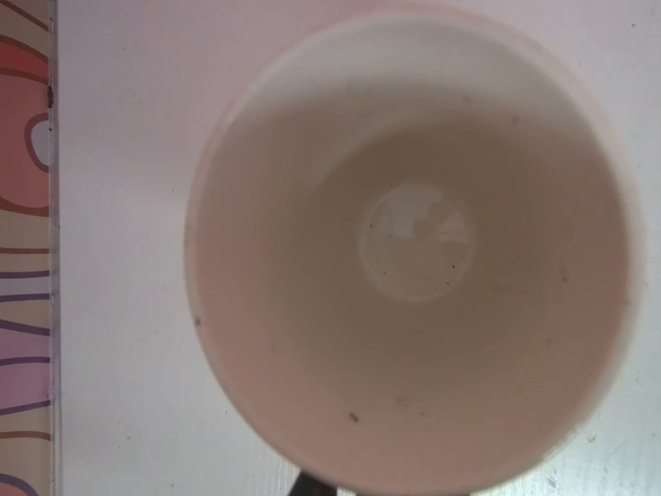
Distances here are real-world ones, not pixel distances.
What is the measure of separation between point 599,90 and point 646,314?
9.1cm

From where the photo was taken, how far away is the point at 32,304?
10.74 inches

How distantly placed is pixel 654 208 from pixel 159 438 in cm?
26.3

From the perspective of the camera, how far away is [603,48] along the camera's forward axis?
136 millimetres

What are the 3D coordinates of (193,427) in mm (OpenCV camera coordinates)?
(-71, 89, 202)

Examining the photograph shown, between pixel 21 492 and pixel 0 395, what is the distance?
0.07 metres

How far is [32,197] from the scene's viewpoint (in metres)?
0.27

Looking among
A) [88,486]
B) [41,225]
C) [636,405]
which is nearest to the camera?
[636,405]

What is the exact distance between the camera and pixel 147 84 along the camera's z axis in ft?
0.65

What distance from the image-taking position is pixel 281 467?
0.619 ft

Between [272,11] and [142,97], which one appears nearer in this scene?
[272,11]

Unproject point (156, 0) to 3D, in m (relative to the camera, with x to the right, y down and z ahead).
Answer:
(-0.084, -0.115, 0.192)

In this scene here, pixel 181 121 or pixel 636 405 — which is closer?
pixel 636 405

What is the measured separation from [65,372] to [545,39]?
0.951 feet

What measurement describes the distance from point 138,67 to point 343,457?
7.99 inches

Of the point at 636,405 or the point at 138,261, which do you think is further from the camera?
the point at 138,261

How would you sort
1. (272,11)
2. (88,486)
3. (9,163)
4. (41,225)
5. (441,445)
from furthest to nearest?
(41,225)
(9,163)
(88,486)
(272,11)
(441,445)

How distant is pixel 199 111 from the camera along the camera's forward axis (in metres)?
0.19

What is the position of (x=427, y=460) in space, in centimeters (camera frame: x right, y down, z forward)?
(1.9, 3.8, 6.7)

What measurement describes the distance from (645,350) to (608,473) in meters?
0.06

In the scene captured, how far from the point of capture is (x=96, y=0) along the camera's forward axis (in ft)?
0.66

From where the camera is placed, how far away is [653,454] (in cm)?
13.8

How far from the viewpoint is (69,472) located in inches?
8.88
